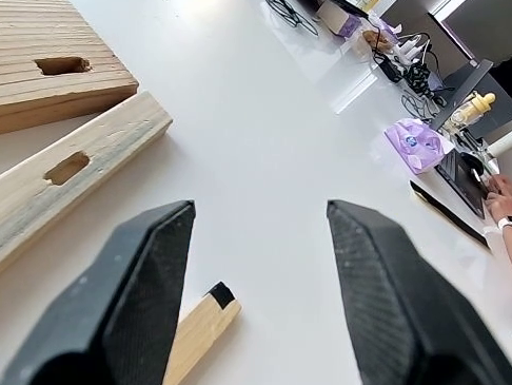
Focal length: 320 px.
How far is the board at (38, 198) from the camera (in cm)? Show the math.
Actual size ~ 3.5 cm
Edge pixels: (12, 168), (57, 220)
Size in the image = sqrt((57 - 12)**2 + (220 - 168)**2) = 69 px
Distance from the camera = focal length * actual size / size in the image = 320 * 3.5 / 69 = 16.2 cm
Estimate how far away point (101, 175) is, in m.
0.199
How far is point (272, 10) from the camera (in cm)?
67.9
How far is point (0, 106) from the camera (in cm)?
18.0
